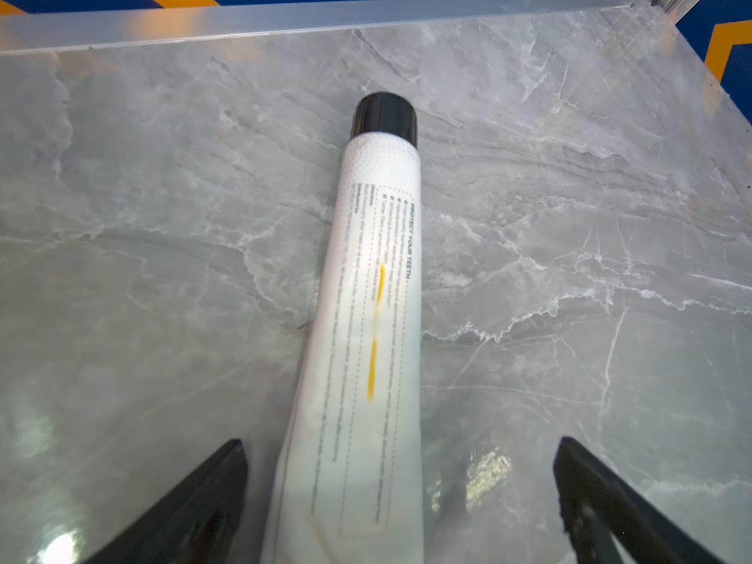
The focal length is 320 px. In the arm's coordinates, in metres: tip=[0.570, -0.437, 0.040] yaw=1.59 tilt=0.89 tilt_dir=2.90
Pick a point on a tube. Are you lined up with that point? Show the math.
Tube: pixel (344, 513)
Going straight down, the gripper lands at: (398, 453)
Offset right in the image ≈ -0.016 m
Offset up in the image ≈ -0.014 m
Image right, in the arm's axes = (cos(yaw), sin(yaw)) = (cos(1.59), sin(1.59)) = (-0.019, 1.000)
Image up, in the arm's axes = (-sin(yaw), cos(yaw)) = (-1.000, -0.019)
Move = offset right × image right + offset up × image up = -0.016 × (-0.019, 1.000) + (-0.014) × (-1.000, -0.019) = (0.014, -0.016) m
New position = tip + move = (0.570, -0.437) + (0.014, -0.016) = (0.584, -0.453) m
Length of the move = √(0.014² + (-0.016)²) = 0.021 m
Lined up (within 0.02 m)? 0.021 ≥ 0.02, so no
